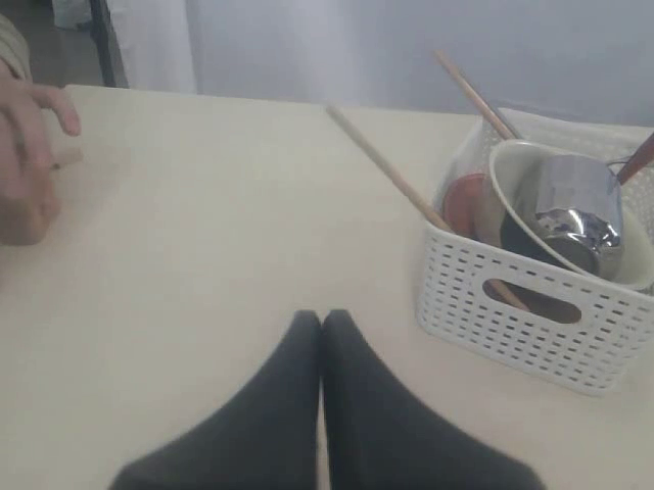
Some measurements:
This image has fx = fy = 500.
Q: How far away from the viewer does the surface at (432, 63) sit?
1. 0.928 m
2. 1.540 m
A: 1
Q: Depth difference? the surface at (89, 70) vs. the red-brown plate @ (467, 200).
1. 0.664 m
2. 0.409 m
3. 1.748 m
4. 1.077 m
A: 1
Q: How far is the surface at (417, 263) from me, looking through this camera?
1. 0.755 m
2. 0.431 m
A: 2
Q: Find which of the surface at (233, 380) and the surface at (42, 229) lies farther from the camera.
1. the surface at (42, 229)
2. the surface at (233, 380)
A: 1
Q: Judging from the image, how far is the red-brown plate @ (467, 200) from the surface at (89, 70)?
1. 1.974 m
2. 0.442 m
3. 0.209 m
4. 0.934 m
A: 4
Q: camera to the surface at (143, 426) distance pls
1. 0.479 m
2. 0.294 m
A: 2
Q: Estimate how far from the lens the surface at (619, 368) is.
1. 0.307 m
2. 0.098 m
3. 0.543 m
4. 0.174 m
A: 1
